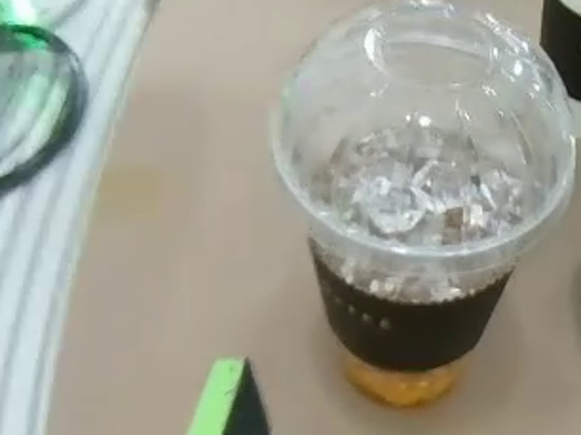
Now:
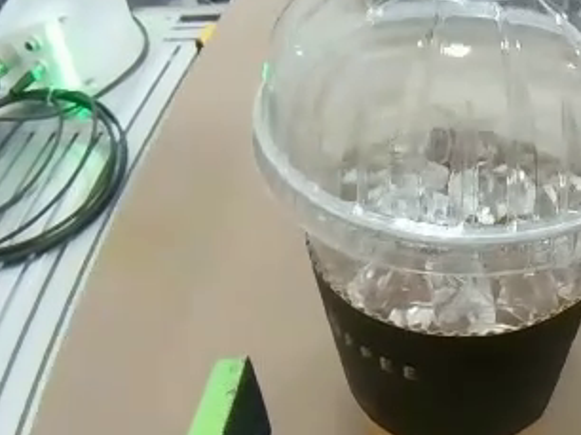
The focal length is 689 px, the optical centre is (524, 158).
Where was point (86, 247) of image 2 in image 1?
[55, 182]
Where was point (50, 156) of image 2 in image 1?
[13, 91]
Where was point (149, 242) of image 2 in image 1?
[134, 193]
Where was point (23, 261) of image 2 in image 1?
out of view
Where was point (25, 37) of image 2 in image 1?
out of view
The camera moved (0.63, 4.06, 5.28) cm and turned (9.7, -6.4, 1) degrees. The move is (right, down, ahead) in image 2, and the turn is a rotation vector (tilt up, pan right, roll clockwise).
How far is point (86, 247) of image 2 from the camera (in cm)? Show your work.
Match in image 1: (55, 182)
Lens distortion: too large to triangulate
Depth ≈ 47.4 cm
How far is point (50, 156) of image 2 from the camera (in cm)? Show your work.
Match in image 1: (13, 91)
Lens distortion: too large to triangulate
Depth ≈ 54.0 cm
